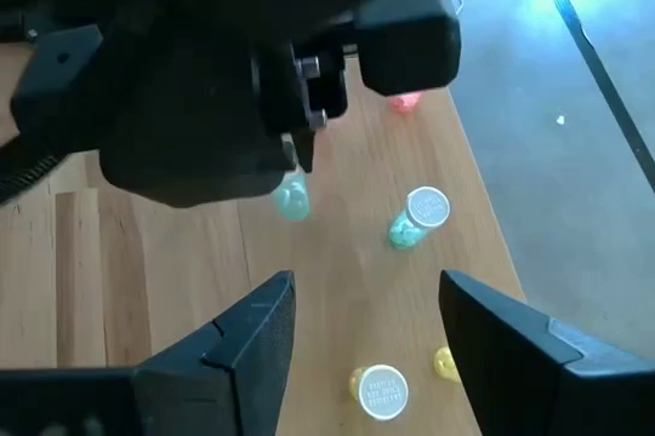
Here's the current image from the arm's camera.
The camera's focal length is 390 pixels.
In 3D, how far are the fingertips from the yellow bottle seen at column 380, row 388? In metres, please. Roughly 0.120 metres
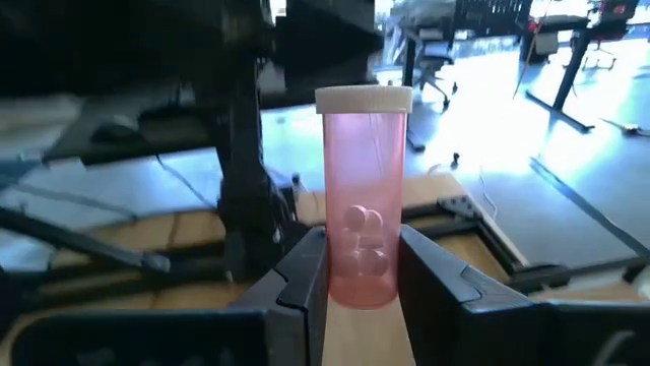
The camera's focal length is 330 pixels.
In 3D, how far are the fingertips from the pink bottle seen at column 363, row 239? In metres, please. Roughly 0.018 metres
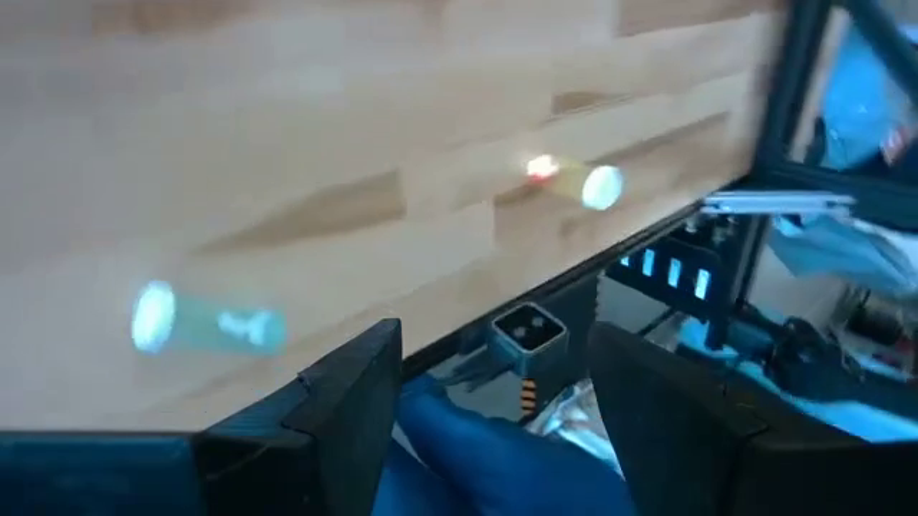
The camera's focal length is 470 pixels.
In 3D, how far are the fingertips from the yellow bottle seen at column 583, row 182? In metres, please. Roughly 0.199 metres
